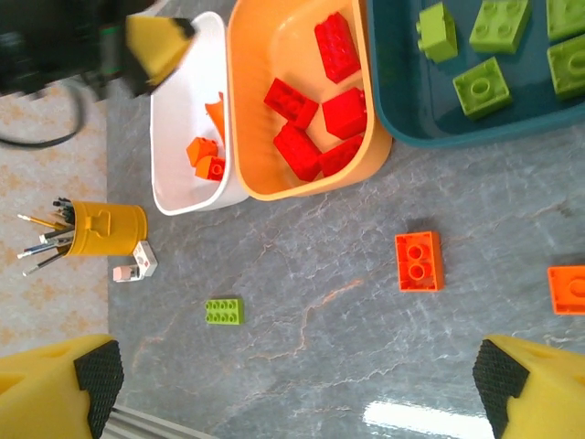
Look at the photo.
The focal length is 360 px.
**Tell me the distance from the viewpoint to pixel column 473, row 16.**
11.7 inches.

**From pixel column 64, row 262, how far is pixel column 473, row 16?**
31.3 inches.

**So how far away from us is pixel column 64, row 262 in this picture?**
28.3 inches.

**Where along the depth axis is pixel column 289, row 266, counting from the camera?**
16.2 inches.

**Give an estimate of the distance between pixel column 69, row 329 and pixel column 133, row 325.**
7.2 inches.

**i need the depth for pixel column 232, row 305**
17.7 inches.

